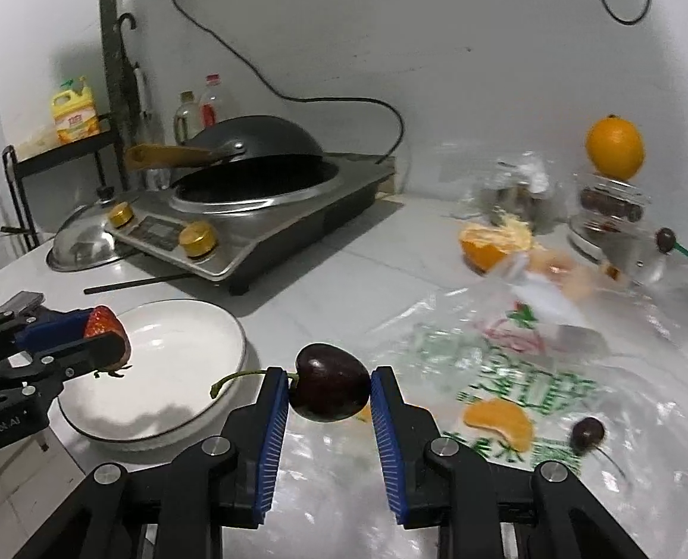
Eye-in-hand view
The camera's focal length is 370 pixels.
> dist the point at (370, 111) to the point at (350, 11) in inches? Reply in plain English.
roughly 8.7 in
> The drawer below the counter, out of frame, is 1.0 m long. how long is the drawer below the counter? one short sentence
The drawer below the counter is 1.0 m long.
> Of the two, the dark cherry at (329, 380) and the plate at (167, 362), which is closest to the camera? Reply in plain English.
The dark cherry, I think.
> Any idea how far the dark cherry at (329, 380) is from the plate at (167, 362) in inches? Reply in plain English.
About 10.4 in.
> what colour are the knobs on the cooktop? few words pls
gold / brassy yellow
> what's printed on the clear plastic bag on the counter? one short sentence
It has green printed characters plus a bit of red print.
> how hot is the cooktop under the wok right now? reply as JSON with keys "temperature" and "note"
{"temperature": null, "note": "can't tell the cooktop's temperature from a photo"}
